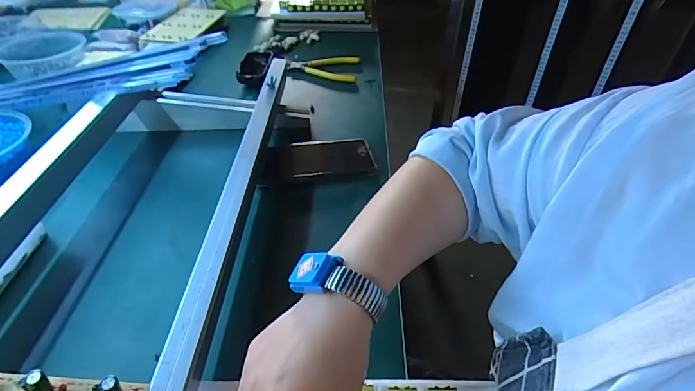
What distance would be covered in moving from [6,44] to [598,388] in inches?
38.84

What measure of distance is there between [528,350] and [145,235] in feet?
1.33

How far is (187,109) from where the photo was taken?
0.58 metres

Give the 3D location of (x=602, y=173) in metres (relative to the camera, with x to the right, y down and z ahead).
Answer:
(0.145, -0.013, 0.228)

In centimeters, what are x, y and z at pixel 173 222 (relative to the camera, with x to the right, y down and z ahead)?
(-20.4, 3.1, 47.1)

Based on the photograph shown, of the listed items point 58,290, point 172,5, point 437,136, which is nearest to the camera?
point 437,136

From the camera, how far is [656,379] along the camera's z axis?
6.81 inches

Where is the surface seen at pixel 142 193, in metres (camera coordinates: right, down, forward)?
(-0.267, -0.002, 0.524)

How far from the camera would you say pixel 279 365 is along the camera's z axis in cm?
24.3

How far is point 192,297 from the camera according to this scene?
12.40 inches

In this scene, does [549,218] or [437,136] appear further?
[437,136]

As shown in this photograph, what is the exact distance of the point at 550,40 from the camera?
3.360 ft

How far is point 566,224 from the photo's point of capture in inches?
9.92

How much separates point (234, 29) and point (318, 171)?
584 mm

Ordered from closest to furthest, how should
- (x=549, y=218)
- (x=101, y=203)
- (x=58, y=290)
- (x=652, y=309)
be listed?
1. (x=652, y=309)
2. (x=549, y=218)
3. (x=58, y=290)
4. (x=101, y=203)

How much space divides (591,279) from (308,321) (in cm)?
17.6

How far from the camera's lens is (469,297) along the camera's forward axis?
1013 mm

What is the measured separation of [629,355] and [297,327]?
0.18 meters

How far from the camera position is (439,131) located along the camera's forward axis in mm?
362

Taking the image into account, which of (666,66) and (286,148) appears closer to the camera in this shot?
(286,148)

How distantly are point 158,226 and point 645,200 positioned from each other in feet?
1.51

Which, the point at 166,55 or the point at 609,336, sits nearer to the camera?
the point at 609,336

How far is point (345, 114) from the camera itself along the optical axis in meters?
0.65
